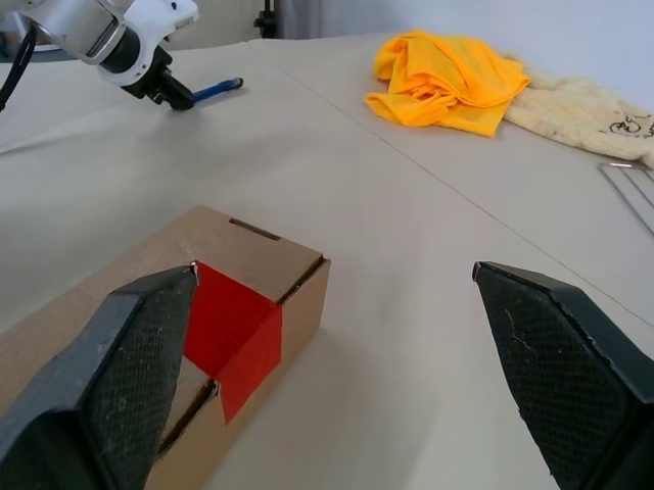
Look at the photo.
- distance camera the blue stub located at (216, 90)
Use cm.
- 53.4 cm.
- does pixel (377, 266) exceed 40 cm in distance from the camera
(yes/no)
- No.
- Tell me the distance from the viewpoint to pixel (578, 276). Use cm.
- 31.0 cm.
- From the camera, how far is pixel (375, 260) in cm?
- 30.7 cm.
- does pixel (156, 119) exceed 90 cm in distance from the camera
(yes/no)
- No.
